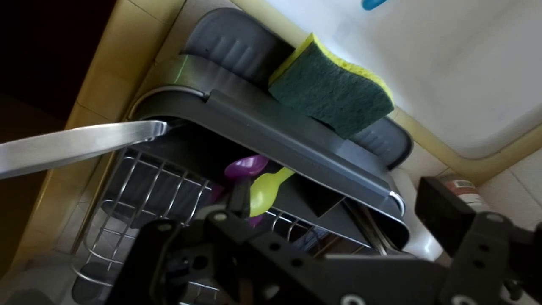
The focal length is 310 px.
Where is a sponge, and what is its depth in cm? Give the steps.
Position in the image: (330, 89)
Edges: (285, 60), (376, 120)
Apparent span = sqrt((376 - 285)^2 + (120 - 60)^2) = 109 px
Actual span: about 11.6 cm
Distance = focal length * actual span / apparent span = 310 * 11.6 / 109 = 33.0 cm
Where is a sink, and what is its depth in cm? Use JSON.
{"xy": [465, 63], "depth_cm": 55.9}
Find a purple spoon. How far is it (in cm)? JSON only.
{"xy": [247, 166], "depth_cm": 25.3}
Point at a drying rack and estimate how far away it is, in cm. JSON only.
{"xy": [262, 127], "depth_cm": 27.6}
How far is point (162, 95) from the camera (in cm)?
24.9
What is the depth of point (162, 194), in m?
0.439
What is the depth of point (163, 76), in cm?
26.9
